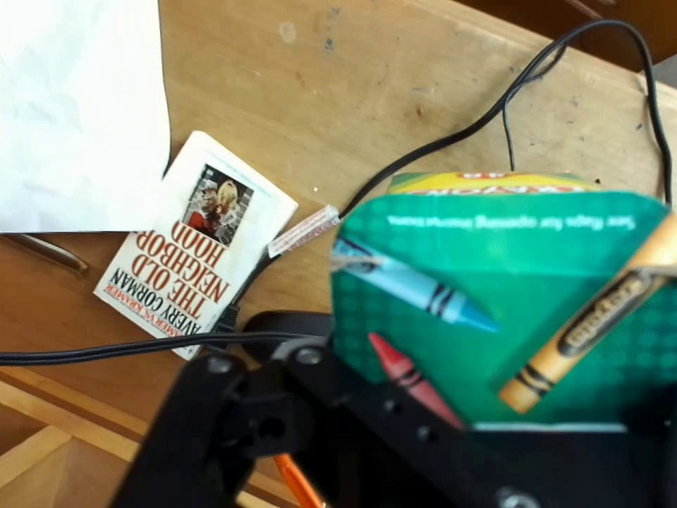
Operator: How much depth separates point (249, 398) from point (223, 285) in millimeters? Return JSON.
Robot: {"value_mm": 358}
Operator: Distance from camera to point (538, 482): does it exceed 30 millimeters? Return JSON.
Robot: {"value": true}
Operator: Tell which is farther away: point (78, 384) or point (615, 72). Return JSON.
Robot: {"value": "point (78, 384)"}
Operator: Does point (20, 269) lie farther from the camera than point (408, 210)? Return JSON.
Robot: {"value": true}
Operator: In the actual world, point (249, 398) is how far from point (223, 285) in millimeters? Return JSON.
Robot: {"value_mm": 367}
